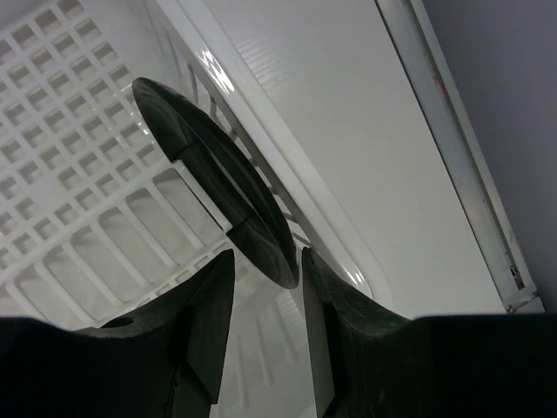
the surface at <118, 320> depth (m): 0.077
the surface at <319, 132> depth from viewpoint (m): 0.301
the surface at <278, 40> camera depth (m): 0.282
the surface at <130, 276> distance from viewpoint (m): 0.283
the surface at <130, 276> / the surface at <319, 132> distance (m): 0.201
